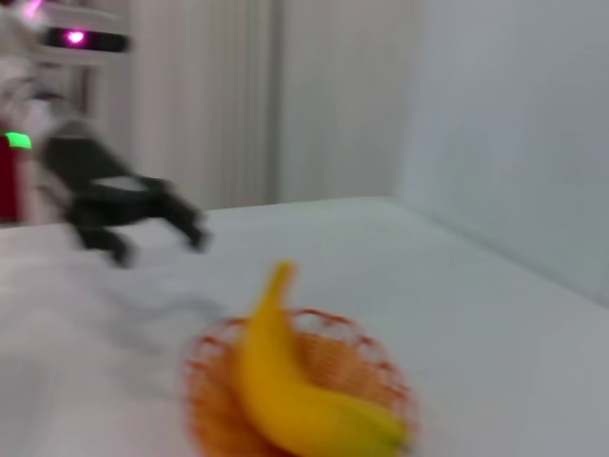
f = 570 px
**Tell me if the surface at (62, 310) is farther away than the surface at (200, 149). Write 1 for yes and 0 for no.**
0

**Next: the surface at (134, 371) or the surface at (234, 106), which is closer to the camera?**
The surface at (134, 371).

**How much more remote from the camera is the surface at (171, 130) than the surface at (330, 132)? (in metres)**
0.26 metres.

